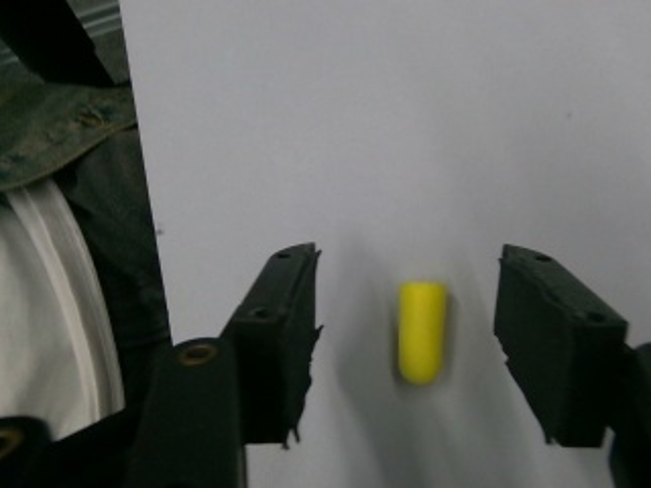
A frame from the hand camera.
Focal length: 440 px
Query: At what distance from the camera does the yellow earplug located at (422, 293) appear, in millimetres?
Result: About 111 mm
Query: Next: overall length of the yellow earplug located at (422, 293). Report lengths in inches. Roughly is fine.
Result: About 1 in
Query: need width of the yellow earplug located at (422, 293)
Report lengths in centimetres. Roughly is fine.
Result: About 1 cm
